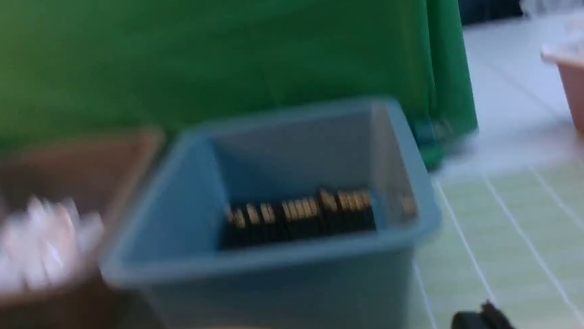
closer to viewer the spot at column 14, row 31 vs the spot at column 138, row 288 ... The spot at column 138, row 288.
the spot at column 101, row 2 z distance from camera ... 0.60 metres.
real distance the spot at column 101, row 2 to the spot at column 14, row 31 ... 0.09 metres.
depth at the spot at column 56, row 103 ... 0.64 metres.
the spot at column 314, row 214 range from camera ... 0.59 metres.
